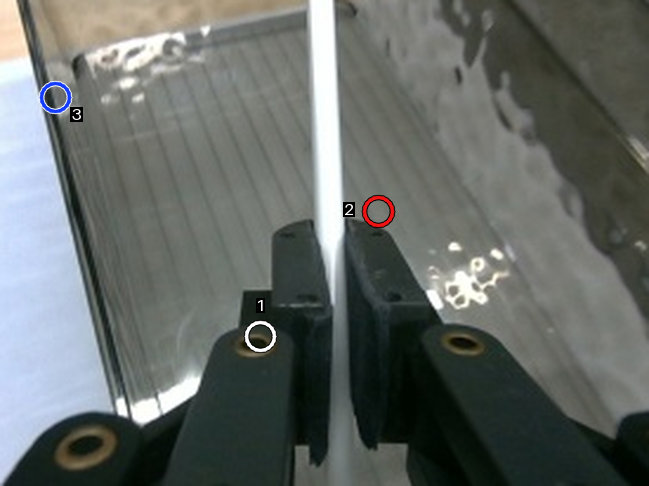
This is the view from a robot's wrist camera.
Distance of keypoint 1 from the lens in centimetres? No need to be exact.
around 7 centimeters
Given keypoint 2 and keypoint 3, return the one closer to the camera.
keypoint 3
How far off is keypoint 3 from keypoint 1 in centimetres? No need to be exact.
around 11 centimeters
